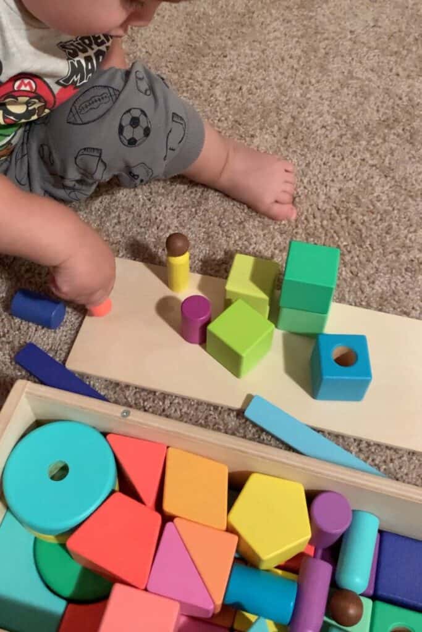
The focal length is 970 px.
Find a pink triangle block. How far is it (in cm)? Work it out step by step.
Position in the image: (178, 576)
Edge pixels: (164, 527), (199, 615)
Span in pixels = sqrt((199 - 164)^2 + (615 - 527)^2) = 95 px
Physical span: about 5.1 cm
Distance from the camera = focal length * physical span / span in pixels = 970 * 5.1 / 95 = 52.1 cm
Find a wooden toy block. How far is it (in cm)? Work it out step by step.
Position in the image: (301, 436)
Edge pixels: (247, 406), (383, 474)
Span in pixels = sqrt((383 - 247)^2 + (474 - 406)^2) = 152 px
Physical span: about 9.3 cm
Distance from the camera = focal length * physical span / span in pixels = 970 * 9.3 / 152 = 59.3 cm
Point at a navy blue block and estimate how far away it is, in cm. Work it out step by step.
Position in the image: (52, 371)
Edge pixels: (18, 351), (106, 400)
Span in pixels = sqrt((106 - 18)^2 + (400 - 351)^2) = 101 px
Physical span: about 6.4 cm
Distance from the camera = focal length * physical span / span in pixels = 970 * 6.4 / 101 = 61.5 cm
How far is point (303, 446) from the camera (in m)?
0.589
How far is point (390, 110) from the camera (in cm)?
75.9
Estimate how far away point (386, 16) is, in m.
0.820
